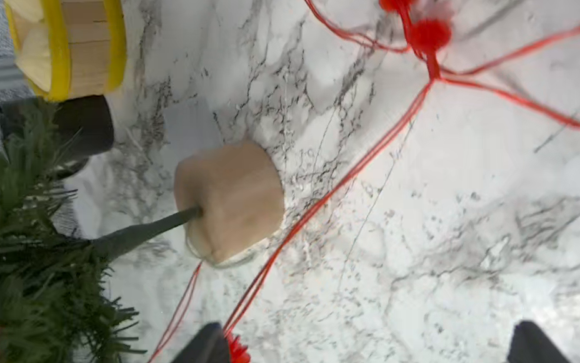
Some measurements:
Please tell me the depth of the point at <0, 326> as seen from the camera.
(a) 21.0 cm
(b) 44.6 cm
(a) 21.0 cm
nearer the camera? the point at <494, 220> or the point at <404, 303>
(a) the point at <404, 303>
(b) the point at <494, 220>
(b) the point at <494, 220>
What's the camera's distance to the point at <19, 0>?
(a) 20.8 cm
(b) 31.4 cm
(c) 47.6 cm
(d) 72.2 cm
(c) 47.6 cm
